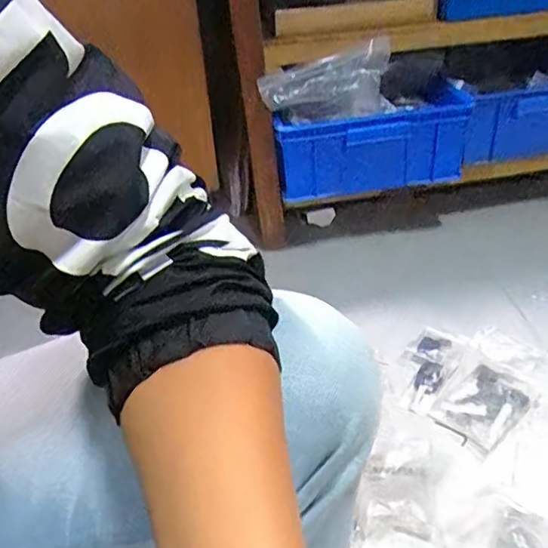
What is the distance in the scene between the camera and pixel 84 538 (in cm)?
29.4

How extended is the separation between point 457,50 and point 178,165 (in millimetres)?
713

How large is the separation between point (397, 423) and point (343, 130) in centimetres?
47.7

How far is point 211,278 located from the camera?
0.785 ft

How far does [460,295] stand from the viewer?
109.8 centimetres

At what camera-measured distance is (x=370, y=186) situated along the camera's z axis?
100.7cm

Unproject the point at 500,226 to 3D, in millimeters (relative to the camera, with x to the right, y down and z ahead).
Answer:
(436, -93, 1075)

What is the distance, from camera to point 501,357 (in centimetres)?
83.8

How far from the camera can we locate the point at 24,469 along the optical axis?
0.300 meters

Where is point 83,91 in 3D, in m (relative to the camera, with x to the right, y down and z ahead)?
(-0.075, -0.072, 0.220)

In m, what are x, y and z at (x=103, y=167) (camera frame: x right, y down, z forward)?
(-0.069, -0.043, 0.225)

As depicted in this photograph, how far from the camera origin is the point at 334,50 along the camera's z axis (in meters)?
0.868

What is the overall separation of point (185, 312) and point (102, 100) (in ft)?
0.301

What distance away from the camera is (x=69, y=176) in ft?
0.710

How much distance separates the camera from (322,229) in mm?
1190

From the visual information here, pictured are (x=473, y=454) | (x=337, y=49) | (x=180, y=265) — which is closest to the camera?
(x=180, y=265)

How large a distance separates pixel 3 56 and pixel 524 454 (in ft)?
2.414

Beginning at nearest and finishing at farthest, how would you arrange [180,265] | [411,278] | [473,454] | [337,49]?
[180,265] → [473,454] → [337,49] → [411,278]

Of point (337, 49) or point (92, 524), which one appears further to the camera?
point (337, 49)

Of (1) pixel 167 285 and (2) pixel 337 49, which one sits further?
(2) pixel 337 49

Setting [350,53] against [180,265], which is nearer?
[180,265]

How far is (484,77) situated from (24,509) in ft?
2.873

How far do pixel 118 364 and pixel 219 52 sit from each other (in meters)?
0.831
